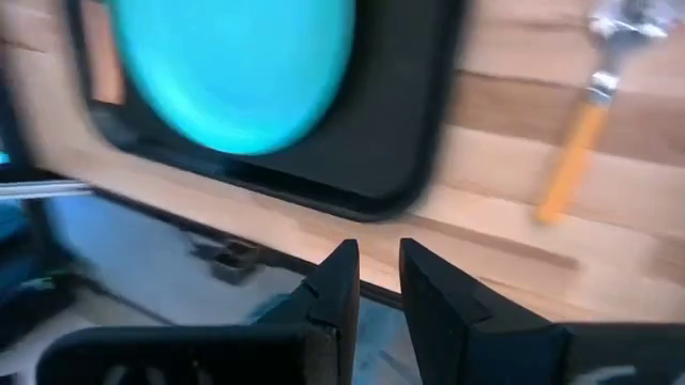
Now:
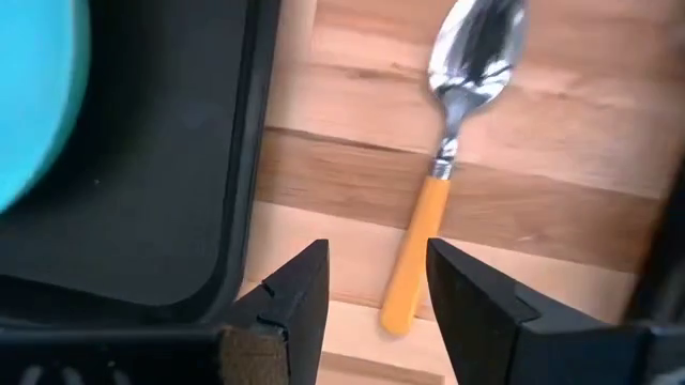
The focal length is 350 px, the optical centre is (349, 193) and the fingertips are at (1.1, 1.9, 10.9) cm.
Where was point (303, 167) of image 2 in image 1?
[482, 99]
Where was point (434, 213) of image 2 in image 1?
[589, 134]
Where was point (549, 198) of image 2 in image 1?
out of view
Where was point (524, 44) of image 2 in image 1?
out of view
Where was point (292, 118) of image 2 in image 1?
[478, 63]
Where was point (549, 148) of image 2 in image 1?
out of view
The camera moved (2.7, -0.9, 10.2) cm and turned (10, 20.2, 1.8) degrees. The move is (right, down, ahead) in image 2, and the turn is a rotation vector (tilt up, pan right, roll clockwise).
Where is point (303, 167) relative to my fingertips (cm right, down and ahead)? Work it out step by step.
Same point in image 1: (482, 99)
Lens distortion: small
Without the rotation = (482, 99) rotated by (-10, -20.2, -1.8) degrees = (349, 165)
Disparity in x = 349 - 303 = 46 px
Pixels from centre = 349 - 349 = 0 px
Depth = (focal length × move right - pixels from centre × move ahead) / disparity = (350 × 2.7 - 0 × 10.2) / 46 = (945 - 0) / 46 = 945 / 46 = 20.5 cm
Right of the camera = (x - centre x) × depth / focal length = (303 - 349) × 20.5 / 350 = -2.7 cm
Down from the camera = (y - centre y) × depth / focal length = (167 - 193) × 20.5 / 350 = -1.5 cm
From the fingertips = (right, down, depth) - fingertips = (-2.7, -1.5, 20.5) - (1.1, 1.9, 10.9) = (-3.8, -3.4, 9.6) cm
Between the fingers? no
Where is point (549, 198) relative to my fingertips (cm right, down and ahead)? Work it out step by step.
Same point in image 1: out of view, so can't triangulate
Estimated depth ≈ 18.9 cm
Right of the camera = (x - centre x) × depth / focal length = (549 - 349) × 18.9 / 350 = 10.8 cm
Down from the camera = (y - centre y) × depth / focal length = (198 - 193) × 18.9 / 350 = 0.3 cm
From the fingertips = (right, down, depth) - fingertips = (10.8, 0.3, 18.9) - (1.1, 1.9, 10.9) = (9.7, -1.6, 8.0) cm
Between the fingers? no
